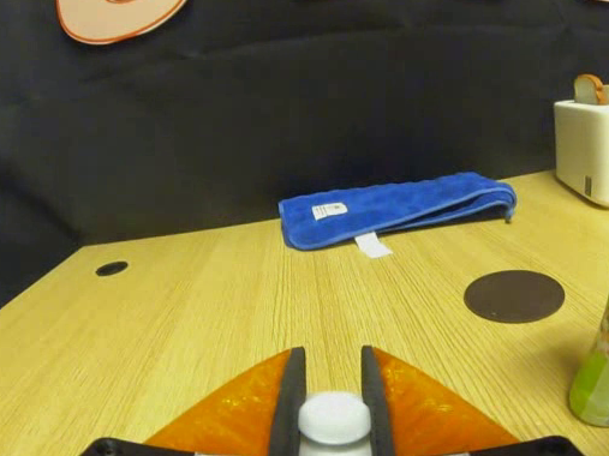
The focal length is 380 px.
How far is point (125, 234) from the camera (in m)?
0.643
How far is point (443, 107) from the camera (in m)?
0.578
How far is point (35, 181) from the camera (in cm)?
56.4
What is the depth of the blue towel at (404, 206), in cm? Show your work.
True size ≈ 34.7 cm
Opposite edges: (283, 226), (512, 190)
Apparent size = √((512 − 283)² + (226 − 190)²) = 232 px
Depth = focal length × true size / apparent size = 380 × 34.7 / 232 = 56.8 cm
